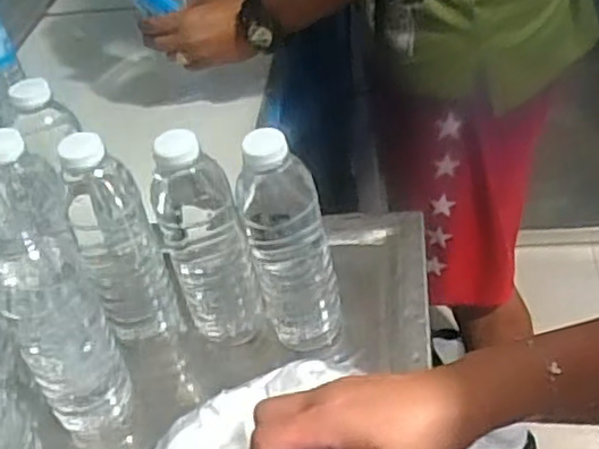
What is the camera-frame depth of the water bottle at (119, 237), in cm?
59.0
